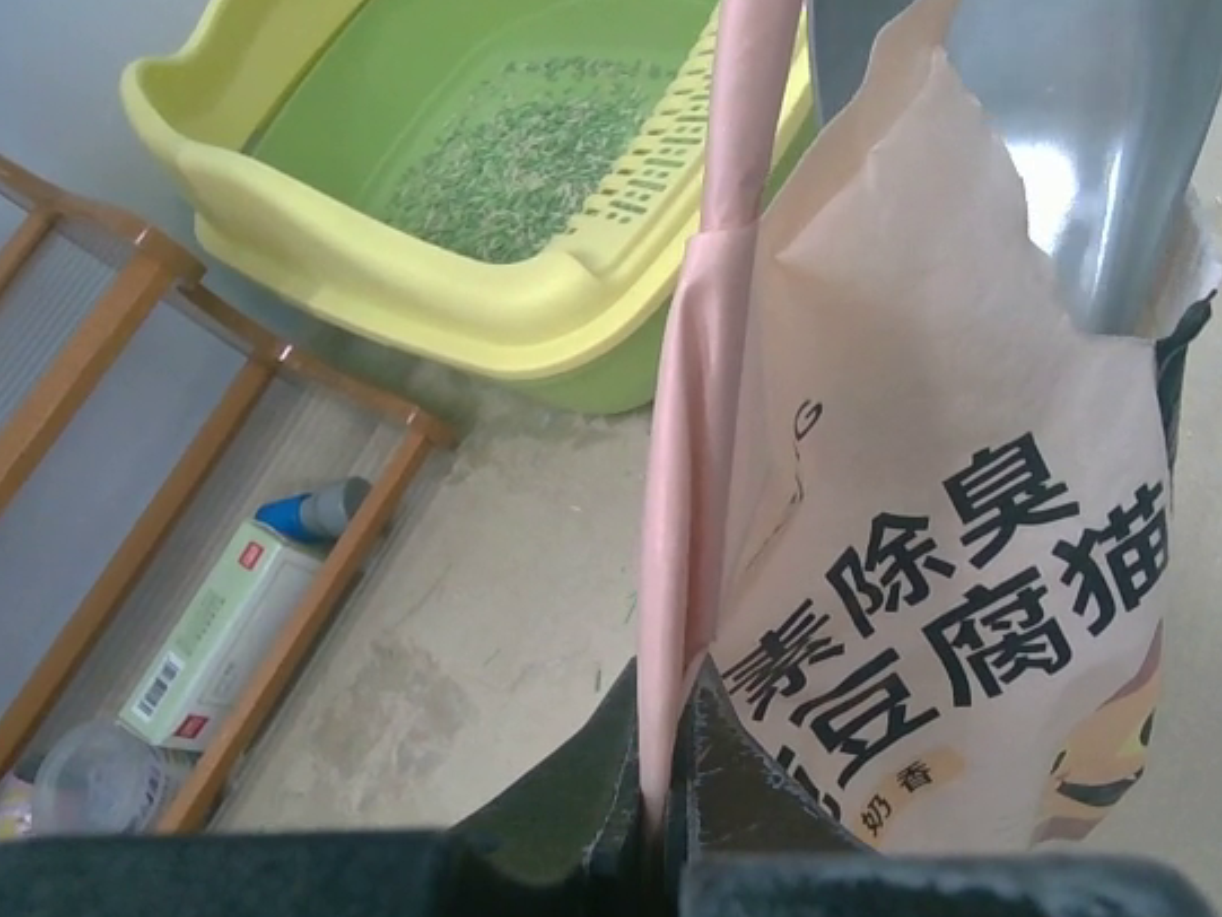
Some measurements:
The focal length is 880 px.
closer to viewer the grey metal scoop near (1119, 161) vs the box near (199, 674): grey metal scoop
